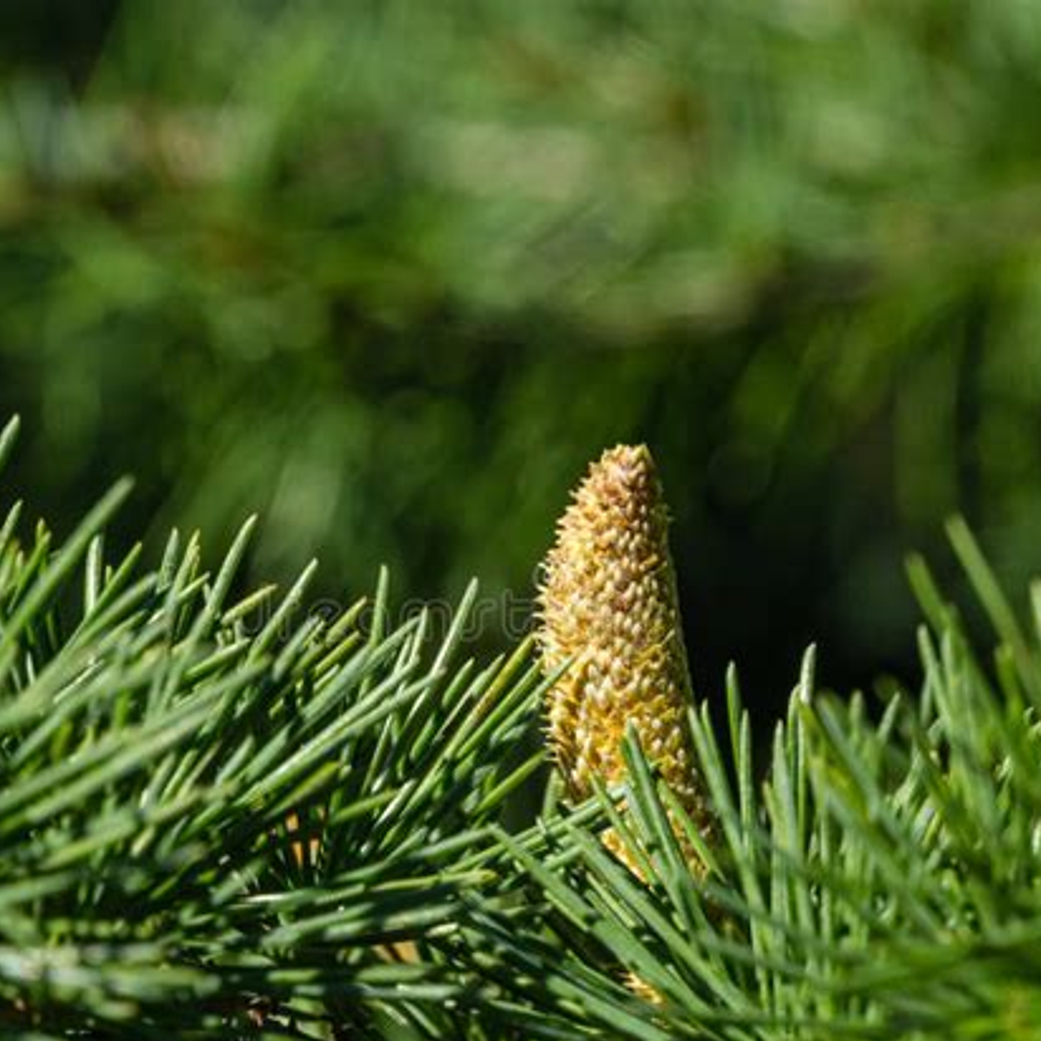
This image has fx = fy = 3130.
The depth of the pollen cone at x=617, y=632 is 31.3 cm.
Relative to the camera, the spot at pixel x=703, y=976 sits at a depth of 28.3 cm.
From the viewpoint of this photo, the spot at pixel x=385, y=928 is 28.3 cm away.
The camera sees the spot at pixel x=567, y=961 at a depth of 28.9 cm.
The spot at pixel x=541, y=1006 lies at roughly 29.2 cm from the camera.
